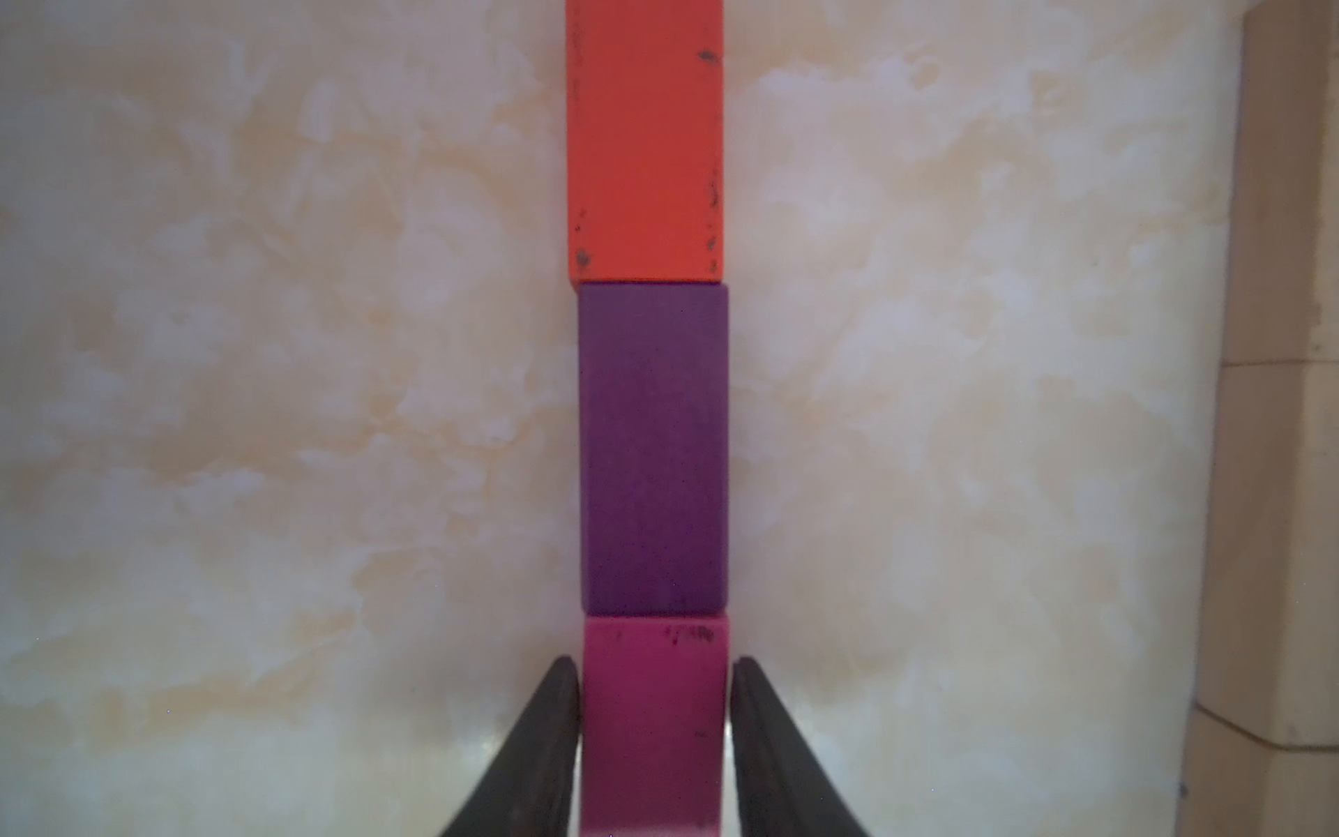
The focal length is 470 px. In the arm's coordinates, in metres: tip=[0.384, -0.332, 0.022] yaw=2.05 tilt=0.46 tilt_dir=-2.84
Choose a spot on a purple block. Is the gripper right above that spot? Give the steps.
Purple block: pixel (652, 449)
Going straight down, the gripper lands at: (655, 680)
Gap right in the picture ~ 0.000 m
Gap up in the picture ~ 0.045 m
Picture right, in the arm's axes = (cos(yaw), sin(yaw)) = (cos(2.05), sin(2.05)) = (-0.461, 0.887)
Picture up, in the arm's axes = (-sin(yaw), cos(yaw)) = (-0.887, -0.461)
Move = gap right * picture right + gap up * picture up = 0.000 * (-0.461, 0.887) + 0.045 * (-0.887, -0.461) = (-0.040, -0.021) m
New position = tip + move = (0.384, -0.332) + (-0.040, -0.021) = (0.344, -0.353) m
Distance to move = sqrt((-0.040)**2 + (-0.021)**2) = 0.045 m
Lined up (within 0.02 m)? 0.045 >= 0.02, so no
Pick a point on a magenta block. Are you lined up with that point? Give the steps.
Magenta block: pixel (652, 732)
Going straight down, the gripper lands at: (655, 680)
Gap right in the picture ~ -0.001 m
Gap up in the picture ~ -0.005 m
Picture right, in the arm's axes = (cos(yaw), sin(yaw)) = (cos(2.05), sin(2.05)) = (-0.461, 0.887)
Picture up, in the arm's axes = (-sin(yaw), cos(yaw)) = (-0.887, -0.461)
Move = gap right * picture right + gap up * picture up = -0.001 * (-0.461, 0.887) + (-0.005) * (-0.887, -0.461) = (0.005, 0.001) m
New position = tip + move = (0.384, -0.332) + (0.005, 0.001) = (0.389, -0.331) m
Distance to move = sqrt(0.005**2 + 0.001**2) = 0.005 m
Lined up (within 0.02 m)? 0.005 < 0.02, so yes
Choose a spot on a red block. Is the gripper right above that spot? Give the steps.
Red block: pixel (644, 137)
Going straight down, the gripper lands at: (655, 680)
Gap right in the picture ~ -0.002 m
Gap up in the picture ~ 0.099 m
Picture right, in the arm's axes = (cos(yaw), sin(yaw)) = (cos(2.05), sin(2.05)) = (-0.461, 0.887)
Picture up, in the arm's axes = (-sin(yaw), cos(yaw)) = (-0.887, -0.461)
Move = gap right * picture right + gap up * picture up = -0.002 * (-0.461, 0.887) + 0.099 * (-0.887, -0.461) = (-0.087, -0.047) m
New position = tip + move = (0.384, -0.332) + (-0.087, -0.047) = (0.297, -0.379) m
Distance to move = sqrt((-0.087)**2 + (-0.047)**2) = 0.099 m
Lined up (within 0.02 m)? 0.099 >= 0.02, so no
